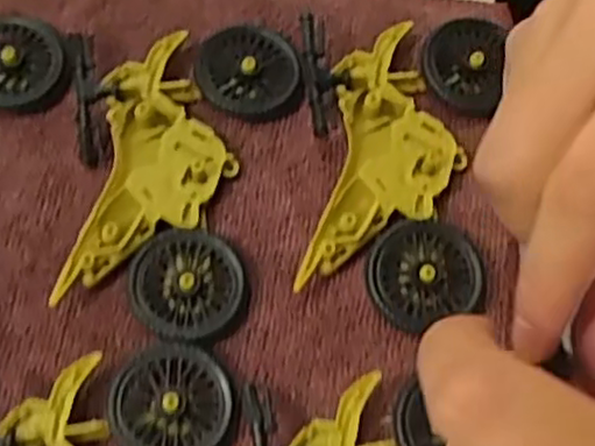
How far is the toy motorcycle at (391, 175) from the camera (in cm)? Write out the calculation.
Edge pixels: (411, 22), (297, 293)
Real span: about 10.0 cm
Apparent span = sqrt((411 - 297)^2 + (293 - 22)^2) = 294 px
Focal length: about 780 px
Depth = focal length * real span / apparent span = 780 * 10.0 / 294 = 26.5 cm
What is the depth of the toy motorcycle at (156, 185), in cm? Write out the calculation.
Edge pixels: (187, 32), (54, 307)
Real span: about 10.4 cm
Apparent span = sqrt((187 - 54)^2 + (307 - 32)^2) = 305 px
Depth = focal length * real span / apparent span = 780 * 10.4 / 305 = 26.6 cm
